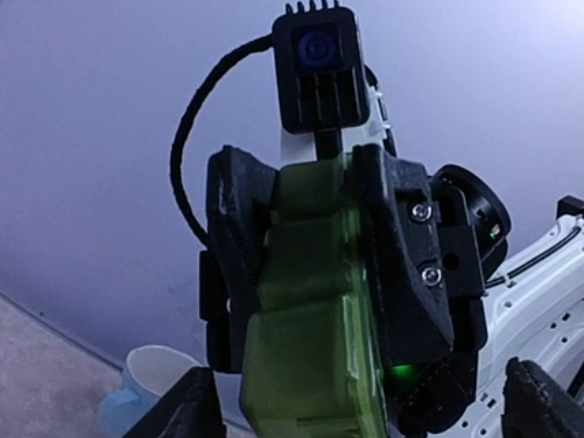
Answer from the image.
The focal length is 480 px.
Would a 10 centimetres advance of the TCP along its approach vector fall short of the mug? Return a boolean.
true
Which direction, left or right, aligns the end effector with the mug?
left
